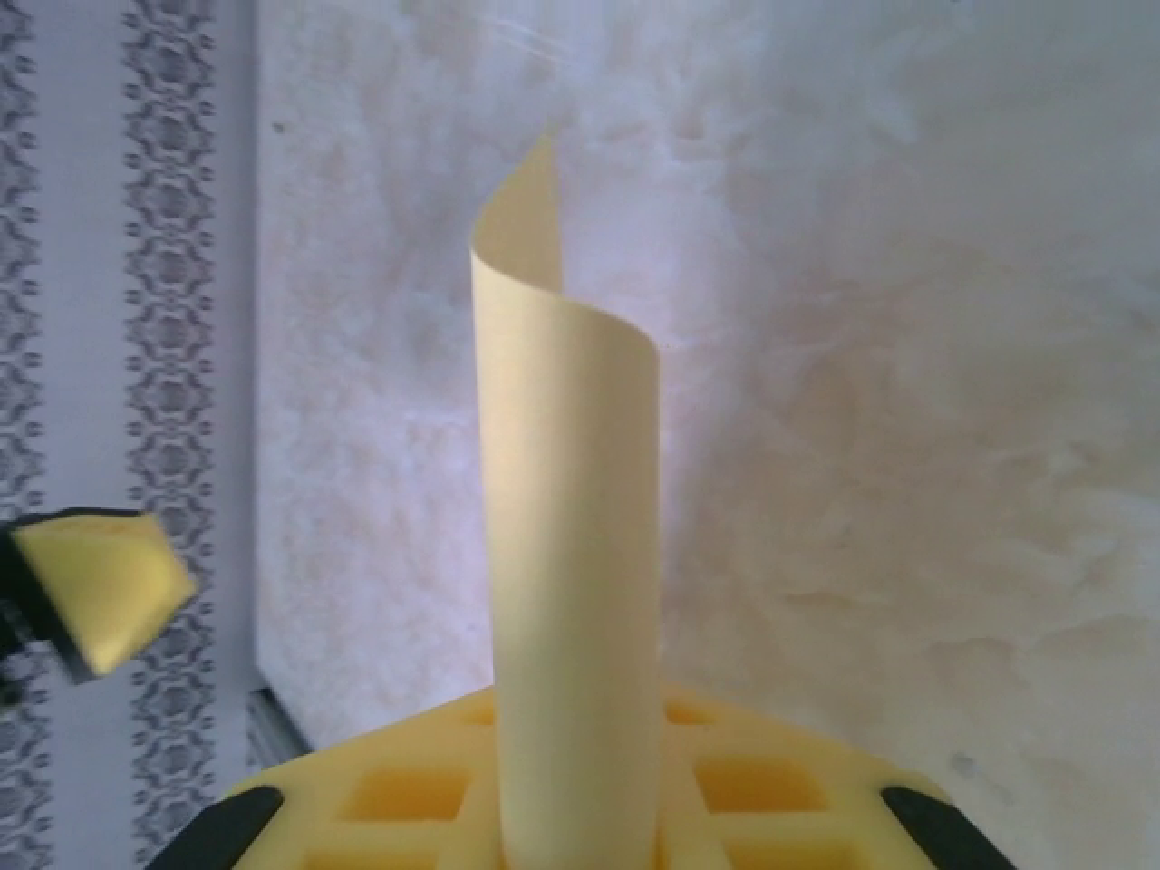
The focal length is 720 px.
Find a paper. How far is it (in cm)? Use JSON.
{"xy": [570, 394], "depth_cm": 5.3}
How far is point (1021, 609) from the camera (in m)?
0.146
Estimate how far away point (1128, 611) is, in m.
0.132
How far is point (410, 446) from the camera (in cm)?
38.8
